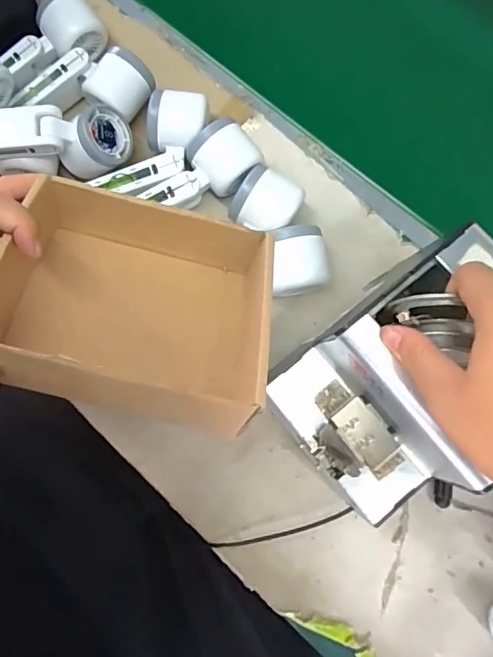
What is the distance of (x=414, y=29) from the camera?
2.814 feet

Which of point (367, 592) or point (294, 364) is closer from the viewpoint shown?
point (294, 364)

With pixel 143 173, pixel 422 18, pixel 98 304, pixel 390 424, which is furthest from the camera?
pixel 422 18

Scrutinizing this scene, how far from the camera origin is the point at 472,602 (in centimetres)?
46.3

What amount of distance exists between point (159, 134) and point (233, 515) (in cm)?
35.3

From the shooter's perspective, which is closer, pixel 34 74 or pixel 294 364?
pixel 294 364

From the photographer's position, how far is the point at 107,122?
42.6 centimetres

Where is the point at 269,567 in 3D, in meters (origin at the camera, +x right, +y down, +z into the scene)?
(0.014, 0.197, 0.444)

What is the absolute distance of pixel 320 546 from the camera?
450mm

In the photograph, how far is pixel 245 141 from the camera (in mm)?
431

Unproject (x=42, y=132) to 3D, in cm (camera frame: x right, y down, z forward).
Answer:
(-18.3, -17.5, 39.4)

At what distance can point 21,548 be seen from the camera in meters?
0.42

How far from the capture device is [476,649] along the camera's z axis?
1.509ft

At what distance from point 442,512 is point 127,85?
0.48 meters

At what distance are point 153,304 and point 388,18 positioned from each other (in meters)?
0.80

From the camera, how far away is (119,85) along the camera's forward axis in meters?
0.43

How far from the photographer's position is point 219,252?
35.0 cm

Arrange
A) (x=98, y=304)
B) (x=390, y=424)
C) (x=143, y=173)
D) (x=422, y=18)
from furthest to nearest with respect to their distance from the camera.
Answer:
(x=422, y=18)
(x=143, y=173)
(x=390, y=424)
(x=98, y=304)

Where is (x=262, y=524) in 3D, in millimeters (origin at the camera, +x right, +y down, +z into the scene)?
(8, 164, 446)

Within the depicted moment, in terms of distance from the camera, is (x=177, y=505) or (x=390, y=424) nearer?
(x=390, y=424)

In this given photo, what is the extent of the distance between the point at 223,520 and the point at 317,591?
0.09 metres

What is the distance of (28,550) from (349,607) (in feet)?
0.90

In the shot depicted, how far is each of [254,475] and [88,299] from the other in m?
0.23
